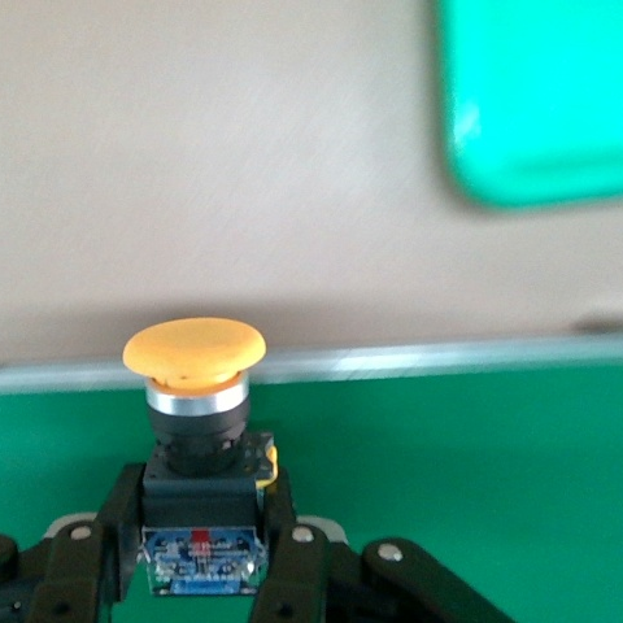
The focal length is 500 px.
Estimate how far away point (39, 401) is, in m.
0.181
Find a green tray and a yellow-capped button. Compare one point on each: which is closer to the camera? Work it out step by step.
Green tray: pixel (515, 473), depth: about 17.9 cm
Yellow-capped button: pixel (192, 356), depth: about 14.2 cm
Compare the depths: 14.2 < 17.9
Closer to the camera: yellow-capped button
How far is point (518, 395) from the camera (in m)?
0.175
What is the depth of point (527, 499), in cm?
18.0
